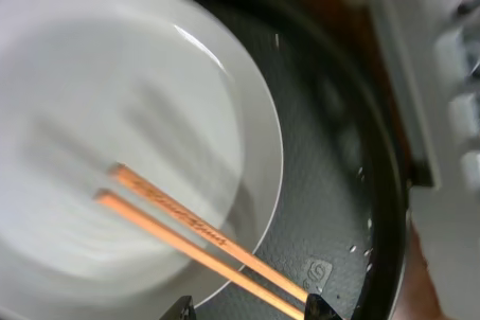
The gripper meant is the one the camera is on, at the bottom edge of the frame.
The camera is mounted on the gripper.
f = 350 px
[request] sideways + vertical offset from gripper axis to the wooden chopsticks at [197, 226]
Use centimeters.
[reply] 2.9 cm to the left and 2.6 cm down
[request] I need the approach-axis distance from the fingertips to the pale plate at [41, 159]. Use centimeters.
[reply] 9.9 cm
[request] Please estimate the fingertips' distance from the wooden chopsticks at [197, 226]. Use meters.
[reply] 0.095 m
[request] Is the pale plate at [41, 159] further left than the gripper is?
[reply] Yes
